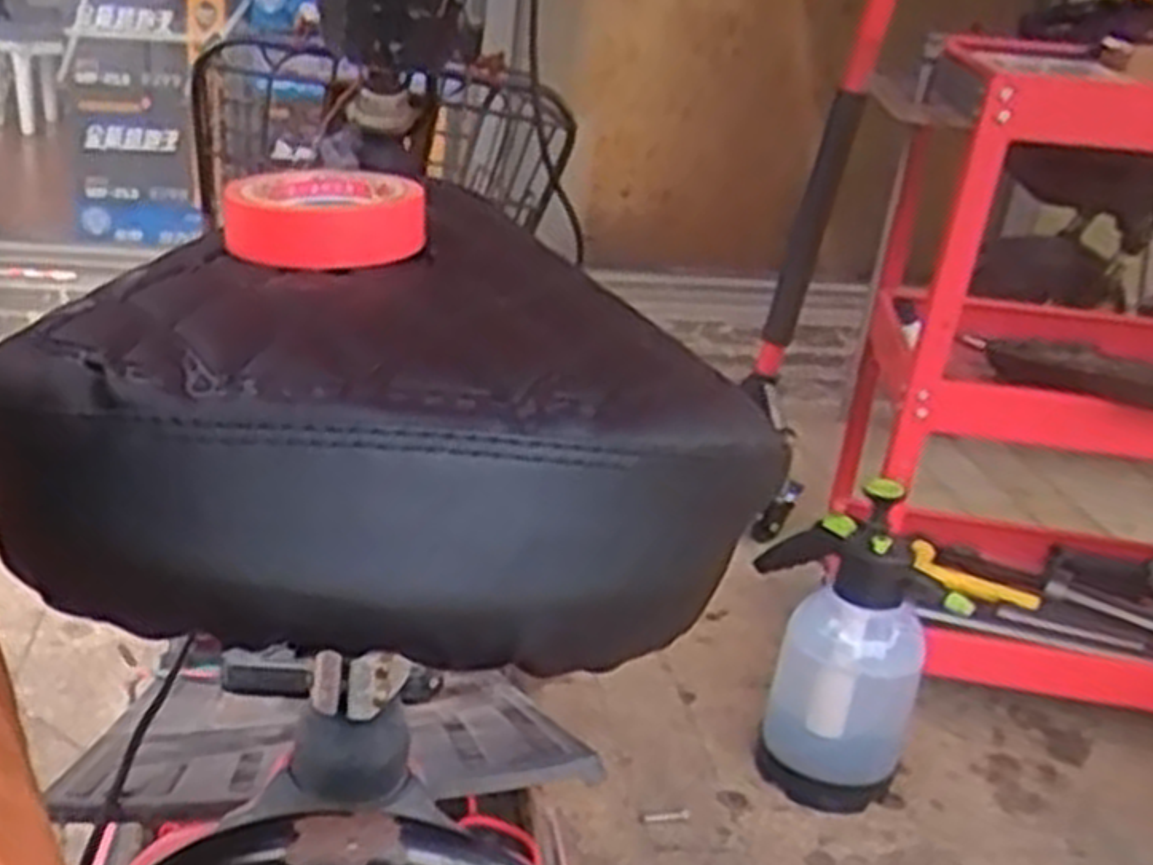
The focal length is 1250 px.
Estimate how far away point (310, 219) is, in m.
0.343
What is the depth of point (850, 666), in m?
1.284
